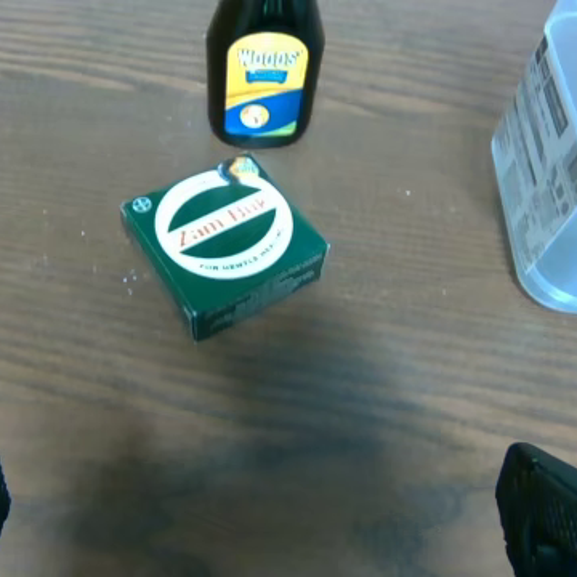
Will the fingertips go beyond the bottle if the gripper is pushed forward 40 centimeters? -> yep
Is the green Zam-Buk box at pixel 233,247 too far for the gripper's fingertips, given they can travel 10 centimeters at most? -> yep
Which way along the left-right axis of the frame is the bottle from the hand? -> right
To bring the bottle over to the green Zam-Buk box at pixel 233,247, does the robot need to move it down or up in the image? -> down
